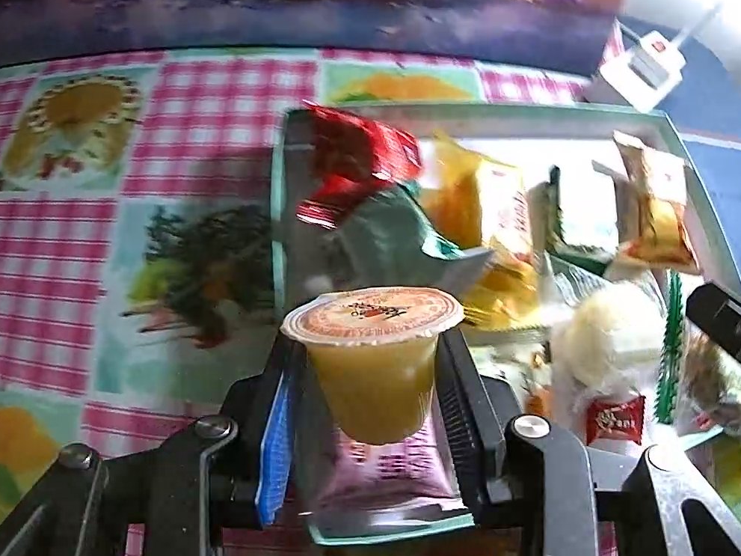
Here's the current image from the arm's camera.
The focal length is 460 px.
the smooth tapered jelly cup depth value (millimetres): 103
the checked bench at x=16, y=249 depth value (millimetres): 235
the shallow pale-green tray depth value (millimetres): 240
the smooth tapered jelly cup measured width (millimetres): 42
